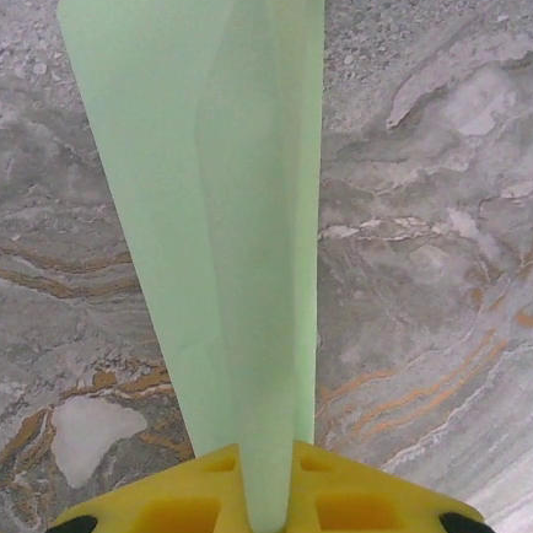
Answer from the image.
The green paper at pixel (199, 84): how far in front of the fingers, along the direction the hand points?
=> 7 cm
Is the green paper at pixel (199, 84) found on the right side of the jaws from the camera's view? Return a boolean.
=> false
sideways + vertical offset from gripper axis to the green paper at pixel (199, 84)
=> 2 cm left and 7 cm up
